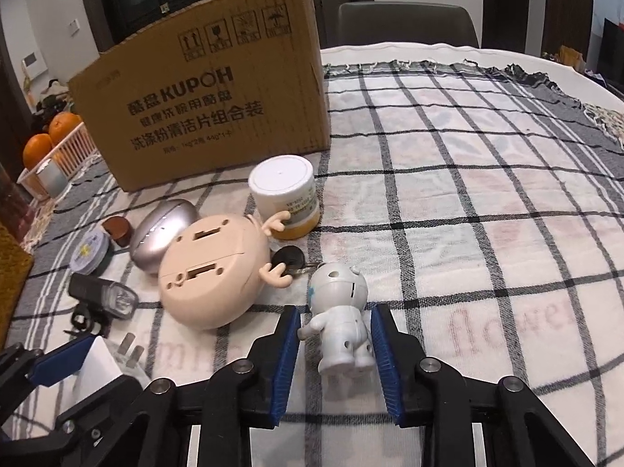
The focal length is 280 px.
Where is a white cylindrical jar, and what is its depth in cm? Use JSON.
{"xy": [283, 182], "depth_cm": 15.5}
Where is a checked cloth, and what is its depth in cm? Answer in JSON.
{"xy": [513, 240], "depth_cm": 15.8}
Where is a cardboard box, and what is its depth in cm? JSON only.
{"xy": [219, 84], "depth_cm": 17.5}
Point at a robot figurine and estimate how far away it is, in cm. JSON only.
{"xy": [338, 289], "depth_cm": 11.5}
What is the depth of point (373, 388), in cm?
11.7
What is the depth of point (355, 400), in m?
0.115
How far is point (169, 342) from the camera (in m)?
0.141
